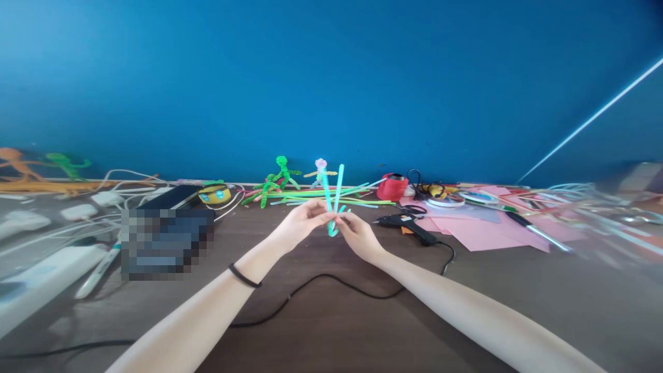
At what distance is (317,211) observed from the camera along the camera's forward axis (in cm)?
27.6

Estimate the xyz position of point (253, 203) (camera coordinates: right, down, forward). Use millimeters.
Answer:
(-187, 55, 432)

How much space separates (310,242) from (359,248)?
10.2cm

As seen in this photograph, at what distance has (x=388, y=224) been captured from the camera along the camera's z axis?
370 millimetres

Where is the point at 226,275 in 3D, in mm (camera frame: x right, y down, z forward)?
(-115, 135, 192)

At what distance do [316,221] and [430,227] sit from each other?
288mm

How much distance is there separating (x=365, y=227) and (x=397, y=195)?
0.676 feet

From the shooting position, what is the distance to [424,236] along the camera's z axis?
333 mm

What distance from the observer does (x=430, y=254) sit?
12.53 inches

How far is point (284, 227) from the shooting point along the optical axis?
23.6cm

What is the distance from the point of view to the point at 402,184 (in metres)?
0.428

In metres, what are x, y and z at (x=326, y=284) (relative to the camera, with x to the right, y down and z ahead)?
(0.002, 0.198, 0.256)

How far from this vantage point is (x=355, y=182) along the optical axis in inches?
60.46

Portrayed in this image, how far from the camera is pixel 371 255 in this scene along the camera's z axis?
27.0cm

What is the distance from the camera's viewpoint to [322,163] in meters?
0.441
